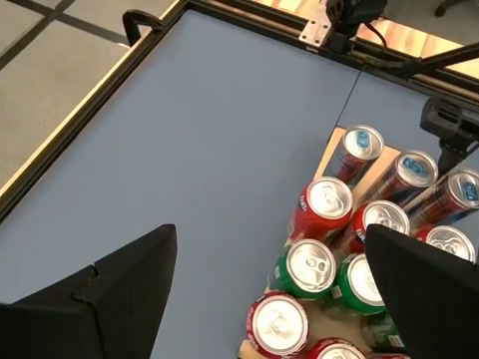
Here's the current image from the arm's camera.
<question>Lateral offset direction of the silver-topped can at (410, 175) relative to the TCP: left or right?</question>
<answer>right</answer>
<question>Move the jaws to point at the canned beverage at (276, 317): how far each way? In inches, please.</question>
<answer>1.0 to the right, 7.2 down</answer>
<question>If the end effector travels 20 inches straight along where it's pointed, does it stop short of the silver-topped can at (410, 175)?</question>
<answer>Nope.</answer>
<question>Camera distance of the canned beverage at (276, 317)? In inches, please. Just the number.</question>
<answer>12.8</answer>
